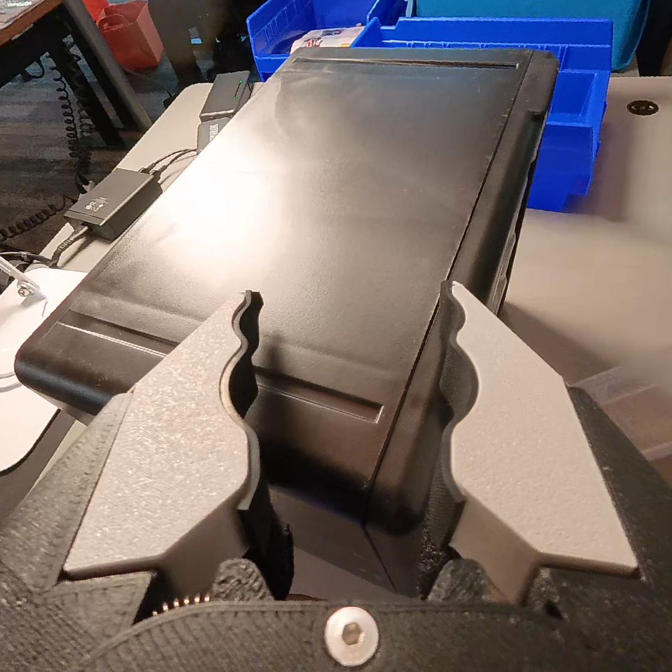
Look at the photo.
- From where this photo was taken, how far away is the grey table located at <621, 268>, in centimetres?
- Roughly 40.6 centimeters.
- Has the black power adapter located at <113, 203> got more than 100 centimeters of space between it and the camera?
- No.
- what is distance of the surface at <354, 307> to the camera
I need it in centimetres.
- Roughly 15.5 centimeters.
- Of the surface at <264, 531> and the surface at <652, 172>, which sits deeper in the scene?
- The surface at <652, 172>.
